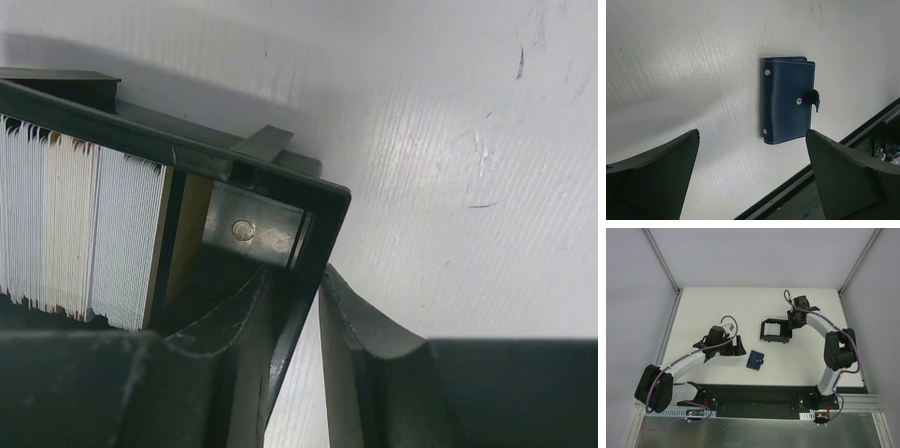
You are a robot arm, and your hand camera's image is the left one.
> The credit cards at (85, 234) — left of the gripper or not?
yes
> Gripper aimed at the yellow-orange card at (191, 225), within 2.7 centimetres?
no
